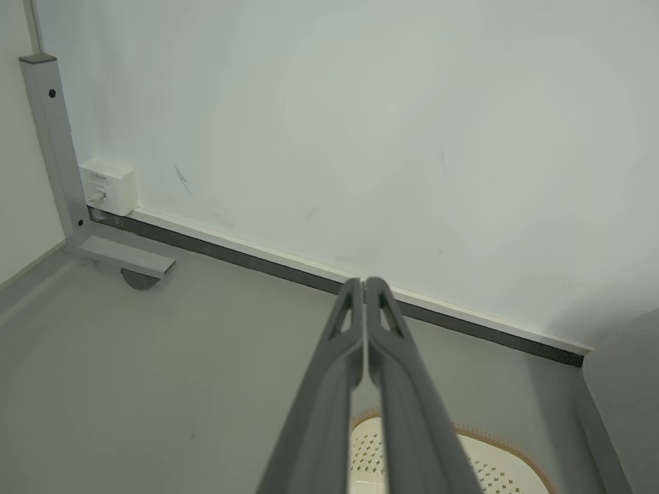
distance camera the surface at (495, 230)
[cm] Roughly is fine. Maybe 63cm.
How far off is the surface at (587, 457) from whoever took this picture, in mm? That's 577mm.
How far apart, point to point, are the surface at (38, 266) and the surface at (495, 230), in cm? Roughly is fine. 83cm
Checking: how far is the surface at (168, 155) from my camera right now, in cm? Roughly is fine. Looks like 67cm.
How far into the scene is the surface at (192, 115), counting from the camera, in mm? I'd estimate 621mm.
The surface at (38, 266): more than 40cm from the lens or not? yes
